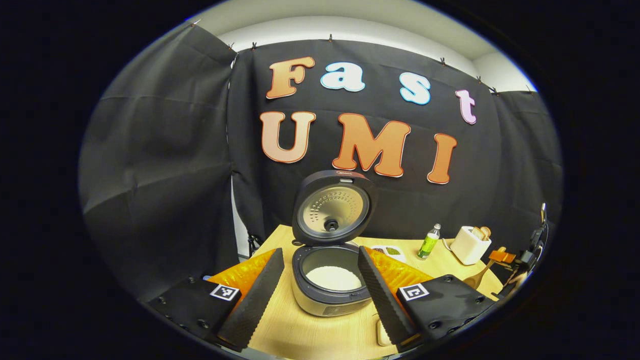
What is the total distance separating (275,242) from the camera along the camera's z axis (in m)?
0.693

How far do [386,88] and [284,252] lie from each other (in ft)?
3.341

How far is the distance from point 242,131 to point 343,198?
2.659ft

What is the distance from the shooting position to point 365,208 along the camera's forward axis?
0.441 meters

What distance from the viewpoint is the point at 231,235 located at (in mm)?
991

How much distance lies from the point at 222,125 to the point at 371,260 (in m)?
1.037

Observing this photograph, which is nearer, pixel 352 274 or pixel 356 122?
pixel 352 274

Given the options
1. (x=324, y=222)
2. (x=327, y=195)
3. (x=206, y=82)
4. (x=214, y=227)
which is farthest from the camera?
(x=214, y=227)

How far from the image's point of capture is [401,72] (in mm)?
613

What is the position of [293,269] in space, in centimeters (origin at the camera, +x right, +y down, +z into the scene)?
(-6.6, 25.7, 35.0)

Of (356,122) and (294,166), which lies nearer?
(356,122)

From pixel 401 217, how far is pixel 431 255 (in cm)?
29.9

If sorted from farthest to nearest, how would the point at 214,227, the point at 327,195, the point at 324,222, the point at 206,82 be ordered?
the point at 214,227, the point at 206,82, the point at 324,222, the point at 327,195

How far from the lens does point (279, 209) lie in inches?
38.71

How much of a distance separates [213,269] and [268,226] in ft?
1.896

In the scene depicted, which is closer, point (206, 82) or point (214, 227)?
point (206, 82)

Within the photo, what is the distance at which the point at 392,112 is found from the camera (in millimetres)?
681

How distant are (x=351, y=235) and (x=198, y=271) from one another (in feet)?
3.209

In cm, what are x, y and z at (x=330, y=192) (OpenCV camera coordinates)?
(2.5, 3.4, 39.3)

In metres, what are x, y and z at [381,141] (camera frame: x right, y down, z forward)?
(0.297, -0.208, 0.719)

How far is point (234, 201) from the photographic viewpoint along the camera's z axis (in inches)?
38.60

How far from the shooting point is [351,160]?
770 millimetres

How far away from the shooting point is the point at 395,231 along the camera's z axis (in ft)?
2.599
